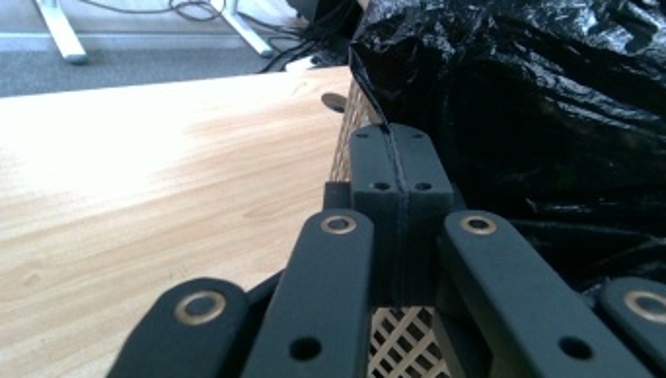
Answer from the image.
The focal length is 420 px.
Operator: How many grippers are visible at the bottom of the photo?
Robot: One gripper.
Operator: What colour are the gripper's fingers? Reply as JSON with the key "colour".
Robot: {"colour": "black"}
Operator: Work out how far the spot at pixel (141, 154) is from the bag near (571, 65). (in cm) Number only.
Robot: 37.9
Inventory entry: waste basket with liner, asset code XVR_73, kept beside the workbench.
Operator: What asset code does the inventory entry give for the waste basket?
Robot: XVR_73
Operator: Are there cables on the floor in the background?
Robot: Yes, there are.
